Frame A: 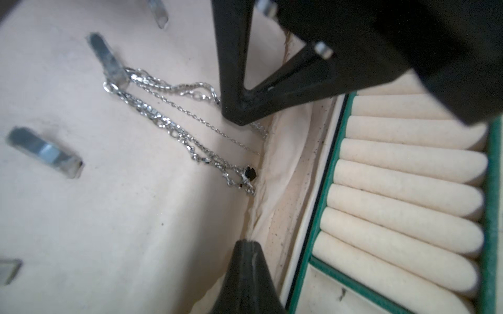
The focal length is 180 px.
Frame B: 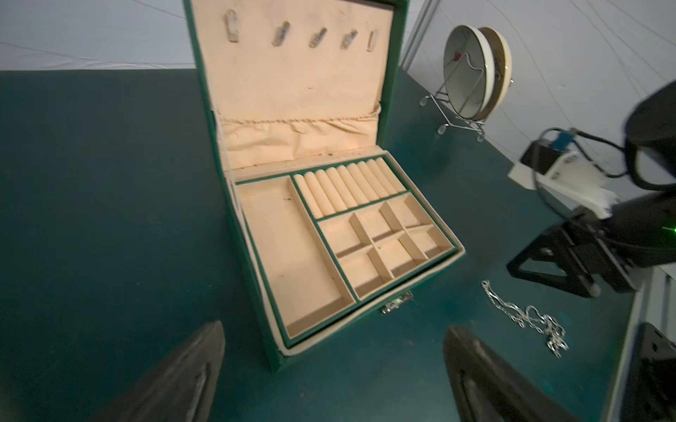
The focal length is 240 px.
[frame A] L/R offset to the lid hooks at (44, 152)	left by 8.5 cm
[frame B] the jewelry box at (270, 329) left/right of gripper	left
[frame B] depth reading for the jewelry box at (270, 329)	17.7 cm
